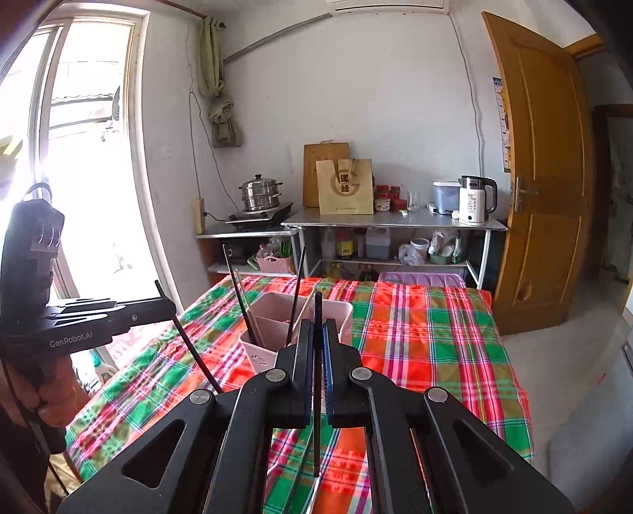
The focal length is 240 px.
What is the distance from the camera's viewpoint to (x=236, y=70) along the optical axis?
1364 mm

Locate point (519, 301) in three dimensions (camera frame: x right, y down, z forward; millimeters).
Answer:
(1225, 212, 1059)

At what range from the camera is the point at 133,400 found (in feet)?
1.025

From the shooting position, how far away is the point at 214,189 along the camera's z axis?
1592 mm

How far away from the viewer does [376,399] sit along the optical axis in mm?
65

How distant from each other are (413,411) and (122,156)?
5.544 feet

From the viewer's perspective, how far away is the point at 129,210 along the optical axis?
1.167m

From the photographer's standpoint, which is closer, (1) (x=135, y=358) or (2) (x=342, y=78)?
(1) (x=135, y=358)

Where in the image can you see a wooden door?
(546, 178)

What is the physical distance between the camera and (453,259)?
1365 mm

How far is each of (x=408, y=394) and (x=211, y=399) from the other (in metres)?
0.064

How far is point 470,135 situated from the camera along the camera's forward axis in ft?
3.775

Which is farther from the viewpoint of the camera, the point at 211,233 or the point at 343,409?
the point at 211,233

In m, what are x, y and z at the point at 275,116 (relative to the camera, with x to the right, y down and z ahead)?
(-0.274, -1.065, 1.486)

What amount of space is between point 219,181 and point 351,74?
1.207 metres

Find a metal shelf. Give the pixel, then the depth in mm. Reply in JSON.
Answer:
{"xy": [396, 221], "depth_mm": 1182}

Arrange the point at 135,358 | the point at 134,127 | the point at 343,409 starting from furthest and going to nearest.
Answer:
the point at 134,127 > the point at 135,358 > the point at 343,409

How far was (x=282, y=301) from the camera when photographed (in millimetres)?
382

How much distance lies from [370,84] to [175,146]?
51.30 inches
